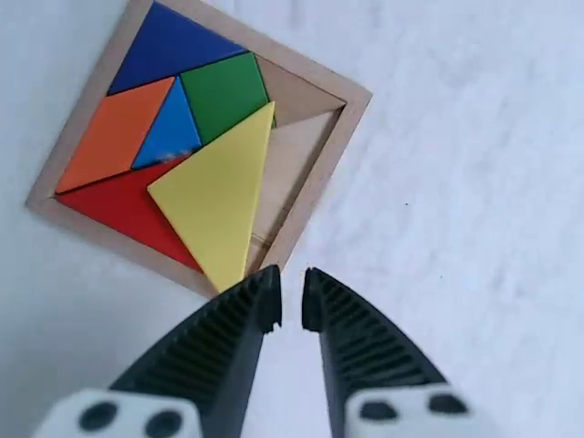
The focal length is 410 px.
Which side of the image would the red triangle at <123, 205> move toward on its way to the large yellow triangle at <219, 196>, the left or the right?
right
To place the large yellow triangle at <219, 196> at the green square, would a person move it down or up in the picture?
up
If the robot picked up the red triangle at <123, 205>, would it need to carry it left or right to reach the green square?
right
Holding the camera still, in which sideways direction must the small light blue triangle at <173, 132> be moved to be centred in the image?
right
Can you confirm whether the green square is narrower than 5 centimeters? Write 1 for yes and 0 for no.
1
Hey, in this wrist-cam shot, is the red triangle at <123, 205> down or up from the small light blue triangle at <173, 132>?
down
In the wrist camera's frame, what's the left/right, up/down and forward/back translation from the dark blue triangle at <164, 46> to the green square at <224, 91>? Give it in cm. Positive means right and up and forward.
2.7, -2.0, 0.1
